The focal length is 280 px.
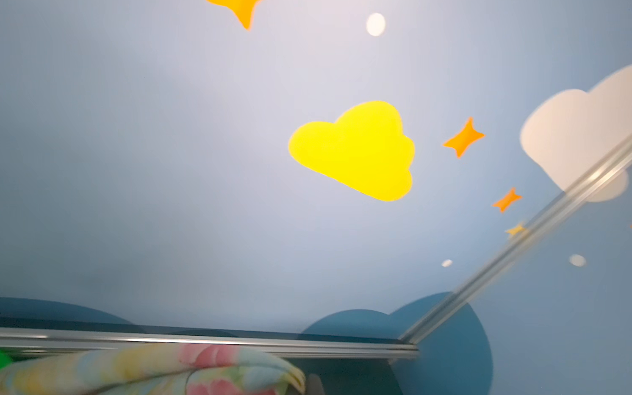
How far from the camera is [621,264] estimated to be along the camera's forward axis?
599 mm

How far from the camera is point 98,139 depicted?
31.7 cm

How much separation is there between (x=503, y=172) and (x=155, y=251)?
62.9 centimetres

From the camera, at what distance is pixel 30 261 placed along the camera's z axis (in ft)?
1.26

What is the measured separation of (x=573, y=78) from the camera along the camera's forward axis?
0.47 meters

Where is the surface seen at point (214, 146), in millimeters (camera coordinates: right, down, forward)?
(-131, -60, 360)

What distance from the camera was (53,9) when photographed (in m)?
0.25

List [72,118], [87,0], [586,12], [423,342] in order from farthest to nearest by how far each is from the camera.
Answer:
[423,342], [586,12], [72,118], [87,0]

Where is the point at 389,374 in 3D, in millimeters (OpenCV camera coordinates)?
(226, 515, 871)

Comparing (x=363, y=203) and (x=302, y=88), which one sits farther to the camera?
(x=363, y=203)

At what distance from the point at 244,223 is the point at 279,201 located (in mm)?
65

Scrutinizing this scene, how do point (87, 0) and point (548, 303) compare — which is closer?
point (87, 0)

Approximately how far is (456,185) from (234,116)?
16.24 inches

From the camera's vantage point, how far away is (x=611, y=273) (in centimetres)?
60.5

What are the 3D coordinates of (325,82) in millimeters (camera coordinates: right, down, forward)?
(11, -129, 352)

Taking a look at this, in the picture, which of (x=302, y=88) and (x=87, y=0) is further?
(x=302, y=88)

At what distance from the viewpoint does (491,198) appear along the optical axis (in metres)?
0.59

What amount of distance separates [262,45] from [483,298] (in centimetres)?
79.8

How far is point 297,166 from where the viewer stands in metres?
0.41

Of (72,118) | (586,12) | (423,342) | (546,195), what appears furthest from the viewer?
(423,342)

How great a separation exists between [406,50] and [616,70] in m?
0.39

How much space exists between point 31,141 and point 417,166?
509 millimetres

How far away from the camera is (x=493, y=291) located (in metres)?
0.76
